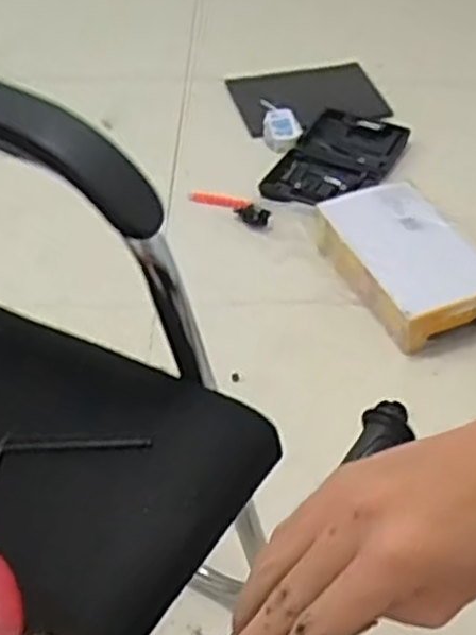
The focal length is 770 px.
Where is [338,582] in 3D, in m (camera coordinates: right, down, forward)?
(0.037, 0.099, 0.276)

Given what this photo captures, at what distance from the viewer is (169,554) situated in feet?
1.87

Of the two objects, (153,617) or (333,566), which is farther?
(153,617)

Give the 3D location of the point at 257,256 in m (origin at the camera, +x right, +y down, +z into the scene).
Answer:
(0.042, -0.111, 1.538)

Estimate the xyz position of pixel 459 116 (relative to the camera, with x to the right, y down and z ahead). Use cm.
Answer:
(54.8, -48.5, 196.2)

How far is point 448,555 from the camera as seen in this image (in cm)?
27.3

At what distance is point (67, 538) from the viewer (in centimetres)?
56.4

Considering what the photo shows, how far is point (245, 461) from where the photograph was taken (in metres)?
0.63

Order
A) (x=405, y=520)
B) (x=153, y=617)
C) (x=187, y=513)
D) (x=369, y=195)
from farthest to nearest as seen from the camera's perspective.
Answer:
(x=369, y=195), (x=187, y=513), (x=153, y=617), (x=405, y=520)

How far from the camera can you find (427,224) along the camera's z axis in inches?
56.03

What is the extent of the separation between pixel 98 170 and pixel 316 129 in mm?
1269

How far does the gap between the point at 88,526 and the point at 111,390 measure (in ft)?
0.44

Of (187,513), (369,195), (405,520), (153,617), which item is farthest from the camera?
(369,195)

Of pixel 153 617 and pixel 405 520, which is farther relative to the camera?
pixel 153 617

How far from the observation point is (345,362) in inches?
49.94

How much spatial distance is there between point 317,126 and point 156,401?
4.115 feet

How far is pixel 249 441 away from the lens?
0.64m

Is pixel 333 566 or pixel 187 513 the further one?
pixel 187 513

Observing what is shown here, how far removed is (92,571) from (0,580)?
82 mm

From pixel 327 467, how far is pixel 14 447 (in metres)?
0.65

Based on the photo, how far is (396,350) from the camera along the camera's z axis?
129.8 cm

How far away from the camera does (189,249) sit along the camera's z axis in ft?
5.17

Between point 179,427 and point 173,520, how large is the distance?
0.262 ft
